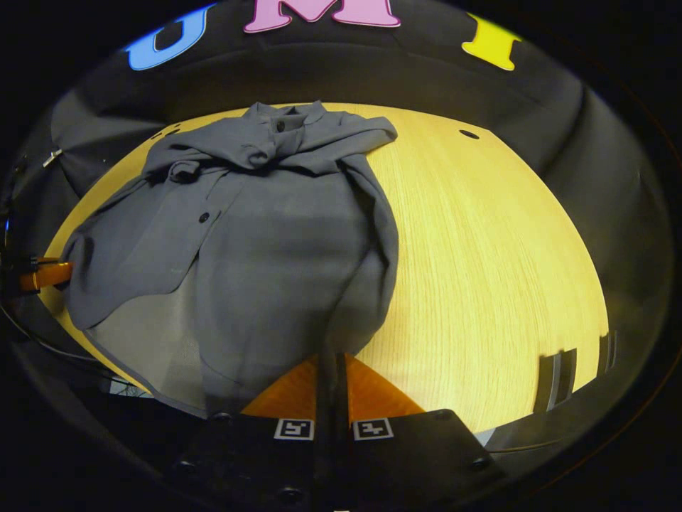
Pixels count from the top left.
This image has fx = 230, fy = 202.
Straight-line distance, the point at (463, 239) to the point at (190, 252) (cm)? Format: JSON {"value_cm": 27.8}
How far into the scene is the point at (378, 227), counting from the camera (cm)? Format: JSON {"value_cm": 20.3}
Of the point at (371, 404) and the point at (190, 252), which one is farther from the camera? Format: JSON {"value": "point at (190, 252)"}
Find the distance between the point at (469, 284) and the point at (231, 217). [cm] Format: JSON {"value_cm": 24.5}
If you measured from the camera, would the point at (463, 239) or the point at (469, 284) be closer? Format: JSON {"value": "point at (469, 284)"}
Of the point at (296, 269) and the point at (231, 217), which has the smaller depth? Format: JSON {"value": "point at (296, 269)"}
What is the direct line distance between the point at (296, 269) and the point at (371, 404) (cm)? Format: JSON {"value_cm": 13.0}
